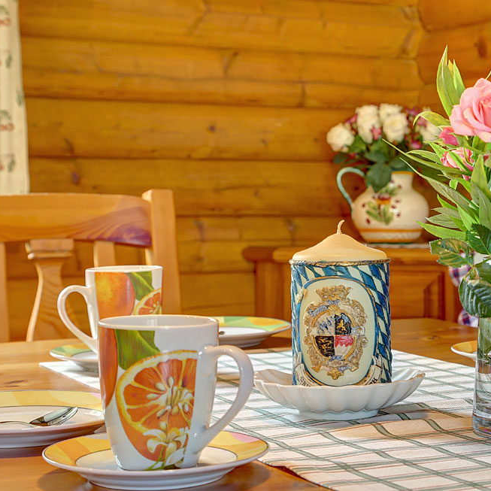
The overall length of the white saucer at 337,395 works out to 0.15 meters.
